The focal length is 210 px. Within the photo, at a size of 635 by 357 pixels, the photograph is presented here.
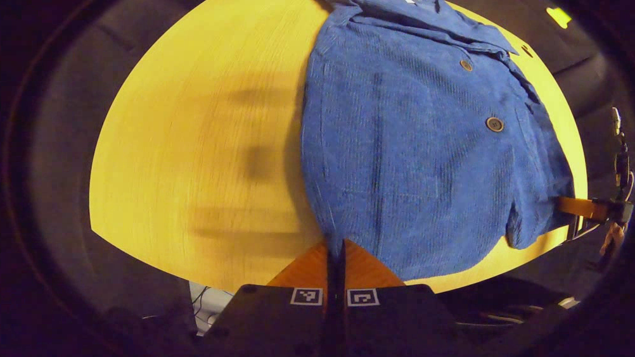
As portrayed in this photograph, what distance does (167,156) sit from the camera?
0.608 ft

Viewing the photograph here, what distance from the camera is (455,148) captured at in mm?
171

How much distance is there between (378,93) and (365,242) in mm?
164

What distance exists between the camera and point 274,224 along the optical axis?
0.577ft

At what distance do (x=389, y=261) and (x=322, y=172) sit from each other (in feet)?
0.356

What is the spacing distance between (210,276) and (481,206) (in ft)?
0.989

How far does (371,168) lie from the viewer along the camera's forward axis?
17.4 cm

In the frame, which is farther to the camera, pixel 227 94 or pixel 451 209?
pixel 227 94

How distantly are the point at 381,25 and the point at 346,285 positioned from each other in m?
0.334

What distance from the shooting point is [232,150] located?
185mm

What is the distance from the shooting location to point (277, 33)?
8.16 inches

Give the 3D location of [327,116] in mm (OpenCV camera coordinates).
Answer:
(9, -66, 182)

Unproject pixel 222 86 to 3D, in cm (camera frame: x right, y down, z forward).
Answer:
(-11.4, -12.0, 19.6)

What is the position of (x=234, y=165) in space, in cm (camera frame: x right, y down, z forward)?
(-8.0, -1.4, 18.3)

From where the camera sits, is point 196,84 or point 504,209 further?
point 196,84

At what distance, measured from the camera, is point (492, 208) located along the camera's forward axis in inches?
6.17

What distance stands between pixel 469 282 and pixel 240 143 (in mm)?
323

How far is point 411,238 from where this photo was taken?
0.529ft

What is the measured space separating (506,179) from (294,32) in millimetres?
341

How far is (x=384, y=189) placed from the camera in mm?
168
